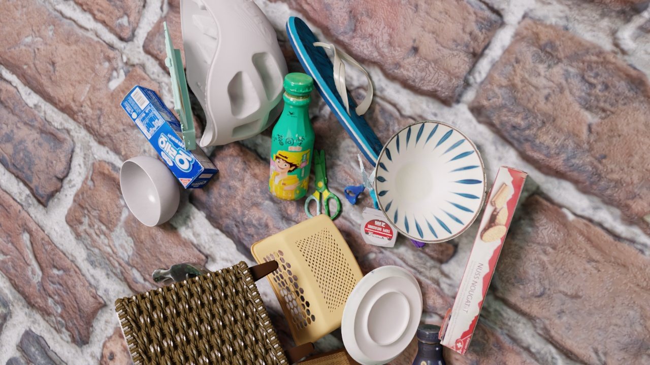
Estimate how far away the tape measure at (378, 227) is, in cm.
75.3
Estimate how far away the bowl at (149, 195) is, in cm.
88.8
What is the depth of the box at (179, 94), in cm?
81.5
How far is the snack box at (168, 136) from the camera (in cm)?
89.0
